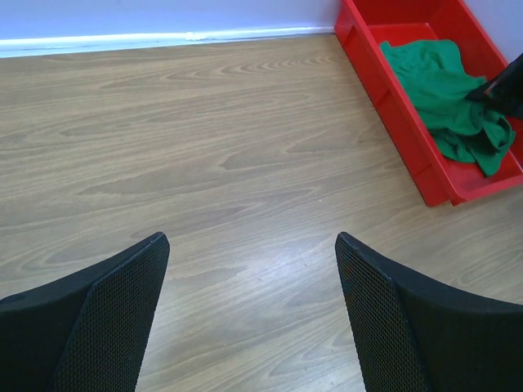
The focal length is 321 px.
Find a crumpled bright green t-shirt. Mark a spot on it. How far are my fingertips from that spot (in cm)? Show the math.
Where the fingertips would meet: pixel (249, 240), depth ≈ 14.9 cm
Crumpled bright green t-shirt: pixel (445, 91), depth ≈ 59.5 cm
Forward = object depth - fingertip depth = 59.5 - 14.9 = 44.6 cm
Right of the fingertips ≈ 34.8 cm
Down from the fingertips ≈ -22.3 cm
Straight-line distance = √(forward² + right² + down²) = √(44.6² + 34.8² + (-22.3)²) = 60.8 cm
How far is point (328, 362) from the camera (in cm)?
39.9
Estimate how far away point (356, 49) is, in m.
0.59
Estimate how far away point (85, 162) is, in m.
0.42
